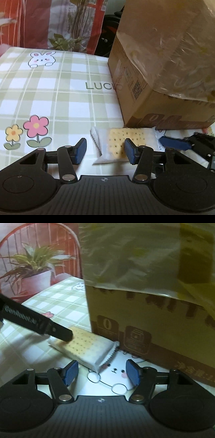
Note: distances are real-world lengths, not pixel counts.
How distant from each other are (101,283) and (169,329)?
0.088 metres

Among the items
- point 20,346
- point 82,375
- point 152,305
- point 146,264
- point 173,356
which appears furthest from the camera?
point 20,346

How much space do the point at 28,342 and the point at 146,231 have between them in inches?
10.26

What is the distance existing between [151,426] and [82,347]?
14.1 cm

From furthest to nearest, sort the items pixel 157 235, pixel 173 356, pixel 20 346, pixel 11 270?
pixel 11 270, pixel 20 346, pixel 173 356, pixel 157 235

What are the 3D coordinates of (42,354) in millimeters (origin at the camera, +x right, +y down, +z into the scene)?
(-114, 42, 191)

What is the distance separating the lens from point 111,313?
0.493 ft

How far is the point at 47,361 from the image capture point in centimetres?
18.1

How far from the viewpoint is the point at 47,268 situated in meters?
0.446

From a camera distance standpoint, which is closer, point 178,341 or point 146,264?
point 146,264

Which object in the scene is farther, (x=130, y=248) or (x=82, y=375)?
(x=82, y=375)

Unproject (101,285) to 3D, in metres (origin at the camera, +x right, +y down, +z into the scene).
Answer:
(-0.006, -0.050, 0.131)

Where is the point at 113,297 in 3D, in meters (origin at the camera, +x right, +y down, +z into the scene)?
(0.006, -0.036, 0.133)

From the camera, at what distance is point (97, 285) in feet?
0.437

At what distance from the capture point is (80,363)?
17.7cm

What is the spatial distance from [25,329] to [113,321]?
21.9cm

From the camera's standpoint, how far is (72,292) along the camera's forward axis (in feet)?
1.226

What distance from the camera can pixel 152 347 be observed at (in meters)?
0.145

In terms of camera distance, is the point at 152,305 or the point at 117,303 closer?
the point at 152,305

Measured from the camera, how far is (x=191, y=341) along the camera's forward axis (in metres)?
0.107

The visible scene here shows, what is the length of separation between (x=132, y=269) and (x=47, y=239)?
48.7cm

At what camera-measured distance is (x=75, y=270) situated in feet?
1.663

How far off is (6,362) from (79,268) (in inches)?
19.16
